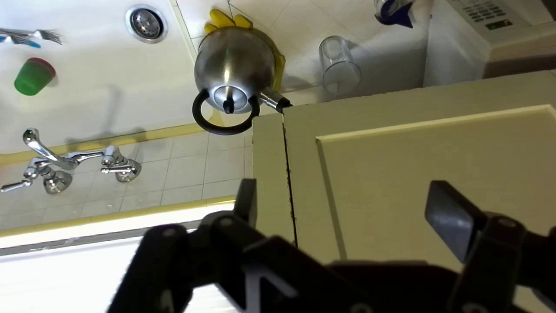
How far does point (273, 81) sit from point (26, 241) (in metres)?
0.757

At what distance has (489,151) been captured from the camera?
0.375 meters

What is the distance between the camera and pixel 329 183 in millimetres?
390

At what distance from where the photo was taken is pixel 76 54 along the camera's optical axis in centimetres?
94.2

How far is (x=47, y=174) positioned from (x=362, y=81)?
2.967 ft

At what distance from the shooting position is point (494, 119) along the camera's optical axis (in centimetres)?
40.3

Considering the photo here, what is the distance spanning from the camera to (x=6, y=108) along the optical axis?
1.033 m

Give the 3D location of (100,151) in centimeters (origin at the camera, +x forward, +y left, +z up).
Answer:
(83.6, 47.0, 1.6)

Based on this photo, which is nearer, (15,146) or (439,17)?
(439,17)

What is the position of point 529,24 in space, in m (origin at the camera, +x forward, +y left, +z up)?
(0.422, -0.329, 0.177)

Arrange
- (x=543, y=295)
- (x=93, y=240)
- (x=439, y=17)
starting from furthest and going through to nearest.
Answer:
(x=93, y=240) > (x=439, y=17) > (x=543, y=295)

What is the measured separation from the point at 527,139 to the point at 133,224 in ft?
2.661

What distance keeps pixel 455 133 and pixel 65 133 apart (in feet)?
3.536

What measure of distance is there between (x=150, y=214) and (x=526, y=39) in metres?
0.808

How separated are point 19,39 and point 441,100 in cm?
108.0

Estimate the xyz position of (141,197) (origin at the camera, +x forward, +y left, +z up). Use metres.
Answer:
(0.845, 0.368, -0.105)

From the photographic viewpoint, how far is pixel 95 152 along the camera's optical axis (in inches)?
32.97

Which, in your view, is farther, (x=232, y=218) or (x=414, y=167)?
(x=414, y=167)

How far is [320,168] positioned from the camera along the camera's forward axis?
16.00 inches

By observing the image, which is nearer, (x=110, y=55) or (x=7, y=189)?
(x=7, y=189)

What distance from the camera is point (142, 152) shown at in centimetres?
95.6

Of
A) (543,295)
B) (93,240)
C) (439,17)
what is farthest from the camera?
(93,240)

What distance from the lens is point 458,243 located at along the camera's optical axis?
0.434 feet
